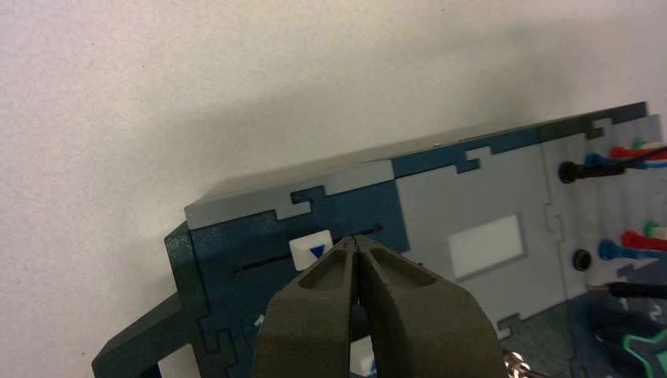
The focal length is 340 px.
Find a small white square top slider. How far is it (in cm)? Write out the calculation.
Location: (311, 246)
Opposite edges: (292, 256), (332, 244)
Apparent size = sqrt((332 - 292)^2 + (256 - 244)^2) = 42 px
Real size ≈ 1.9 cm
Depth = focal length * real size / apparent size = 340 * 1.9 / 42 = 15.4 cm
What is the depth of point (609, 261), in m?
0.218
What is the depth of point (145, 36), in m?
0.214
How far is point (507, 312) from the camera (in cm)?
19.5
